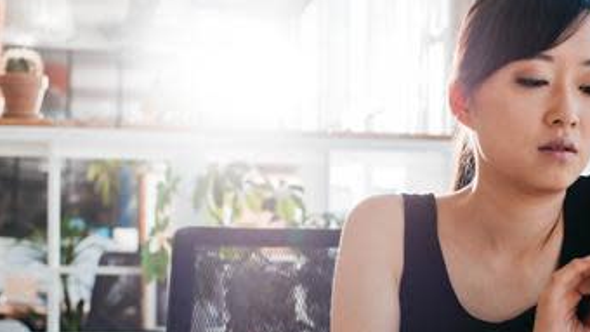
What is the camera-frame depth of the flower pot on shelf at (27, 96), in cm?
306.1
